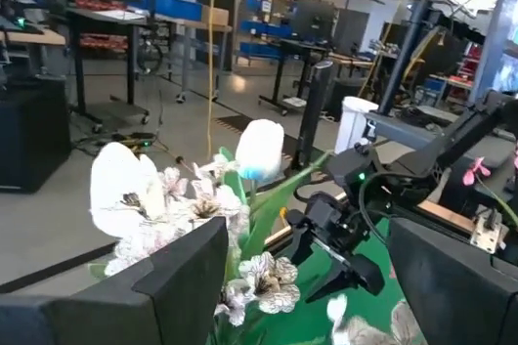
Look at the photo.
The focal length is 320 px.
please estimate depth for the flower @ x=258, y=151
Measure in mm.
=> 216 millimetres
Measure the sideways offset of the flower @ x=258, y=151 from the jaws. Measure in mm.
=> 27 millimetres to the left
